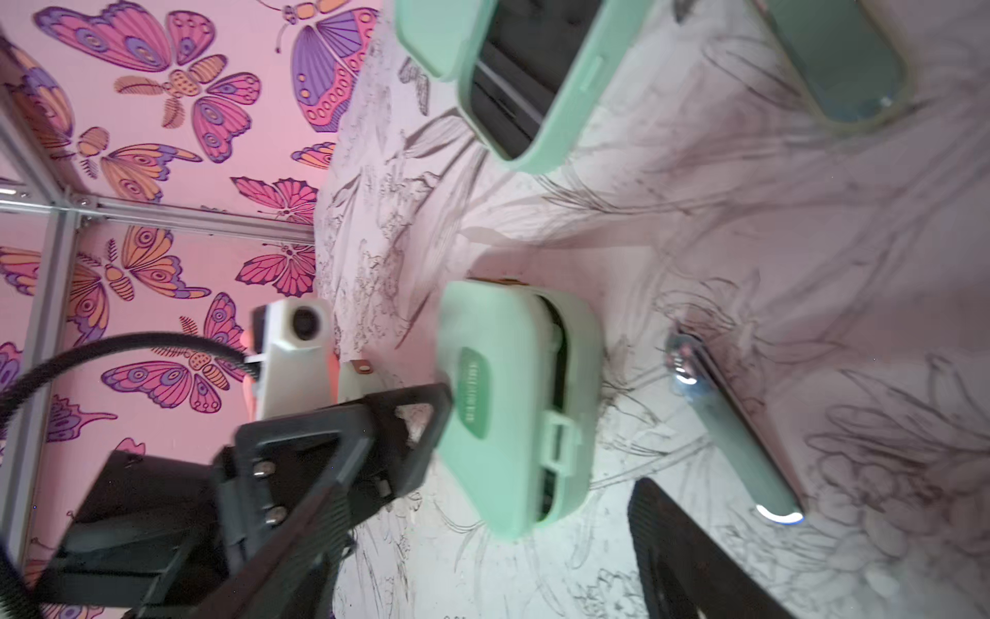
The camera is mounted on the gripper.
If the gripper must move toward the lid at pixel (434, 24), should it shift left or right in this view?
left
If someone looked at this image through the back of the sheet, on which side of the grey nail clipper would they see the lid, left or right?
right
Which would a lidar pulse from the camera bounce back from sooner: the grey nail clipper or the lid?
the grey nail clipper
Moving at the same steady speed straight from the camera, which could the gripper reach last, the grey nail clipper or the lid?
the lid
